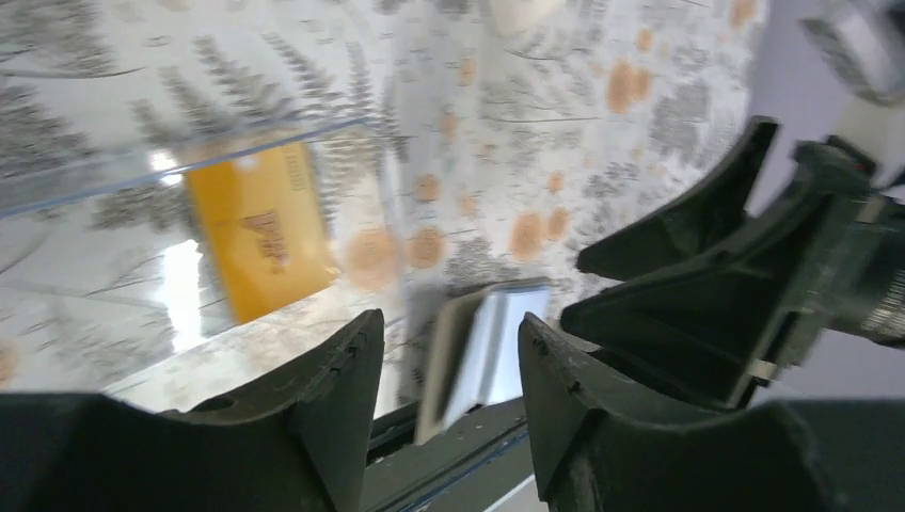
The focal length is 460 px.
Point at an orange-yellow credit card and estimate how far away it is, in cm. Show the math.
Pixel: (253, 191)
Edge pixels: (244, 157), (290, 301)
Size in pixels = √((290 - 244)² + (301 - 157)²) = 151 px
Real size ≈ 7.5 cm
Depth = focal length · real size / size in pixels = 460 · 7.5 / 151 = 22.8 cm
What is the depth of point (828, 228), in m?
0.154
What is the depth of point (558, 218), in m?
0.402
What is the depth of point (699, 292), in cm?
18.6
